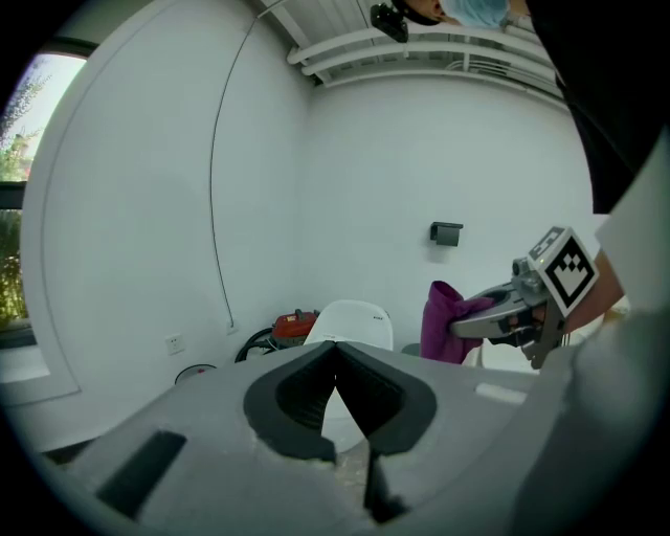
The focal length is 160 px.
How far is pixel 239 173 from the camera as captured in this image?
73.2cm

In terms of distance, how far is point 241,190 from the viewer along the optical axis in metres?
0.767

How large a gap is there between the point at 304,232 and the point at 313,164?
596mm

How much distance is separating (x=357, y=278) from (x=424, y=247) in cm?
49.6

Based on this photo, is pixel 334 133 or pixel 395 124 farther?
pixel 334 133

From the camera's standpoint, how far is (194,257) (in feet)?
1.898

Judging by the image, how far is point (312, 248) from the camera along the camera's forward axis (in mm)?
1248

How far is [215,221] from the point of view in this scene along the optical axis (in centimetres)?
65.9

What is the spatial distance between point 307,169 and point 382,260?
0.995m

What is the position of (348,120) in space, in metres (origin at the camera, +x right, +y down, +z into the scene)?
(0.114, -1.219, 1.046)

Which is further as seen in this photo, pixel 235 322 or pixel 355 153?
pixel 355 153

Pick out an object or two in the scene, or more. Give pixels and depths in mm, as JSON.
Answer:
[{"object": "closed toilet", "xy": [350, 319], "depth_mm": 774}]

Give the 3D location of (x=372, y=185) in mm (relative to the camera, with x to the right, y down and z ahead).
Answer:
(264, -562, 1023)

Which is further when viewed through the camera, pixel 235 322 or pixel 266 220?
pixel 266 220

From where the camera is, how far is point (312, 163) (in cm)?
120.6

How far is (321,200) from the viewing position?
118.9 centimetres

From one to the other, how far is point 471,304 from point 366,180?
1.091 metres

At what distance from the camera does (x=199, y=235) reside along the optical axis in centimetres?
59.3
